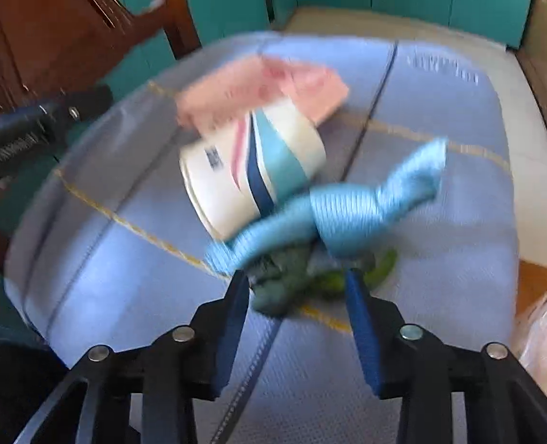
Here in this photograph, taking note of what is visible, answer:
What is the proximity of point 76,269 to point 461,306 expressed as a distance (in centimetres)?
27.8

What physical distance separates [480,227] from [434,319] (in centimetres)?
7.2

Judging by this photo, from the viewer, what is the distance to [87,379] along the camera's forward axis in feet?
0.194

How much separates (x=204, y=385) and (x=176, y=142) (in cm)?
23.6

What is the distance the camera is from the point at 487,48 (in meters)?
1.018

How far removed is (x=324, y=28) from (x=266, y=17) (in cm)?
30.8

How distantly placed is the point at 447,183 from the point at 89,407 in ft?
0.739

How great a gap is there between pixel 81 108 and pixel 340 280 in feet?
0.544

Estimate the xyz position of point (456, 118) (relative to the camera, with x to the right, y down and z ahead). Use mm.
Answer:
(160, -90, 213)

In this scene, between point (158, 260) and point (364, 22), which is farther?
point (364, 22)

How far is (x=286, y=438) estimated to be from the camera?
0.122 metres

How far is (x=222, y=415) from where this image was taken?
0.134 meters

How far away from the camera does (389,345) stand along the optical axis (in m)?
0.075

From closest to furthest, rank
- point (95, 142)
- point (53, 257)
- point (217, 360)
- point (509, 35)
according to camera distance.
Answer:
point (217, 360) → point (53, 257) → point (95, 142) → point (509, 35)

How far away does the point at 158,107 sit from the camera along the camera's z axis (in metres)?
0.301

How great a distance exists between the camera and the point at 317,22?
1.270 metres

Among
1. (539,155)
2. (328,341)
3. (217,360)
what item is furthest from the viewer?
(539,155)

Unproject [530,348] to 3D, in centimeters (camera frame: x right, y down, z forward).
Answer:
(11.8, 6.3, 9.0)

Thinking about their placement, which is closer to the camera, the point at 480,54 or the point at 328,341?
the point at 328,341

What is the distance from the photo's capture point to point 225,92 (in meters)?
0.215

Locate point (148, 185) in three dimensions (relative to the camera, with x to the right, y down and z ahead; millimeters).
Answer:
(-108, -30, 238)

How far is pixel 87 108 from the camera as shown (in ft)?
0.416

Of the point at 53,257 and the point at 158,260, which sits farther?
the point at 53,257
